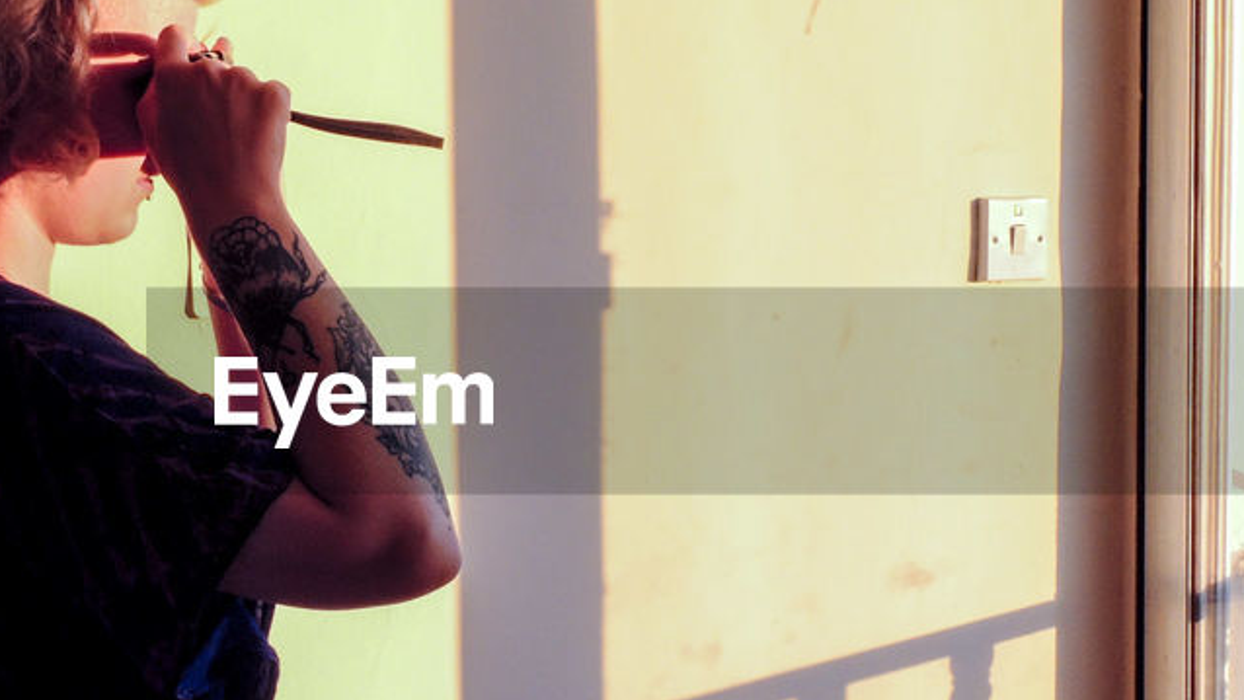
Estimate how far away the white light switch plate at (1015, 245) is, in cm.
223.2
